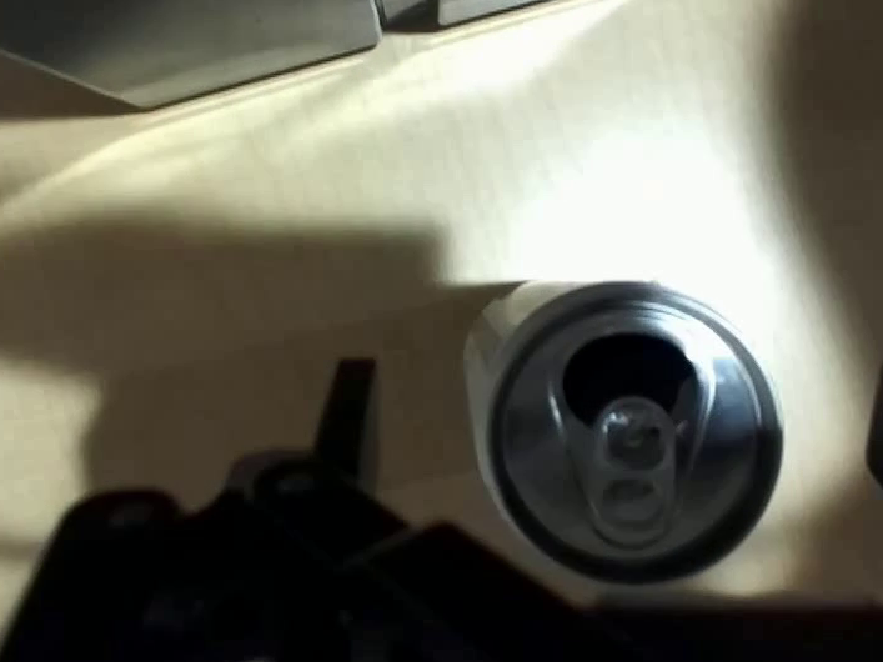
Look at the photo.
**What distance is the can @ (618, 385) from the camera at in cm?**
The range from the camera to the can @ (618, 385) is 16.8 cm.

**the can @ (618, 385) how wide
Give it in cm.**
Edge to edge, the can @ (618, 385) spans 5.6 cm.

